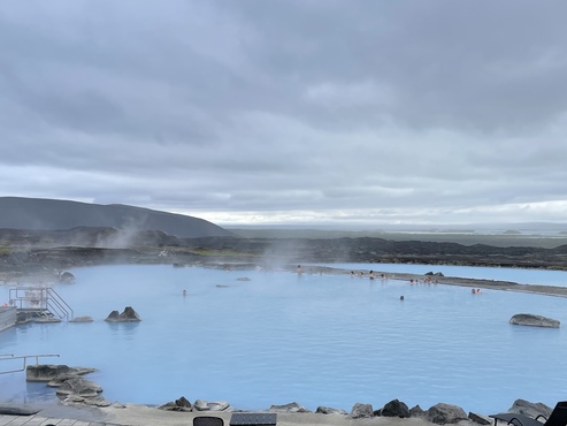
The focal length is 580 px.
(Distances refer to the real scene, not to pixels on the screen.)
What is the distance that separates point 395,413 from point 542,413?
2395 millimetres

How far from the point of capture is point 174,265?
43173 mm

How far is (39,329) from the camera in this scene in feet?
55.3

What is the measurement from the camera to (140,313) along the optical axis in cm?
2093

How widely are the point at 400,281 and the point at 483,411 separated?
75.2 ft

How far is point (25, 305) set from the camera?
20688 mm

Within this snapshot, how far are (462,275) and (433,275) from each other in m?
5.19

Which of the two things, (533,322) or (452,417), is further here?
(533,322)

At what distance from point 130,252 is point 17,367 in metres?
37.2

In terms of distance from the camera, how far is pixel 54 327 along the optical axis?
17.5m

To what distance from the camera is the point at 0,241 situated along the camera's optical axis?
235ft

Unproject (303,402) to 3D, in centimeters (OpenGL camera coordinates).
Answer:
(39, -380, -1141)

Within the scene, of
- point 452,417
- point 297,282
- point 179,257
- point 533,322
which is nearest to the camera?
point 452,417

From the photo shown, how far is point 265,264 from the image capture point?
1747 inches

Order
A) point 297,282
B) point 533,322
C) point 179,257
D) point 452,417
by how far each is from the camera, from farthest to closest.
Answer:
point 179,257
point 297,282
point 533,322
point 452,417

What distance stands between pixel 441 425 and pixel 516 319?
1339cm

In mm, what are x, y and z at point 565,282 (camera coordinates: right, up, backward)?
(16559, -4126, -33763)

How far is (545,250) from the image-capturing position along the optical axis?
57644 millimetres

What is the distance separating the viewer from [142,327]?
18414 millimetres

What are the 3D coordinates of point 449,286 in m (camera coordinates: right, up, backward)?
(8.92, -3.97, -31.01)

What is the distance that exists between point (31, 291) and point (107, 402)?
41.2 feet

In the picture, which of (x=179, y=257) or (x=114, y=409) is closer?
(x=114, y=409)
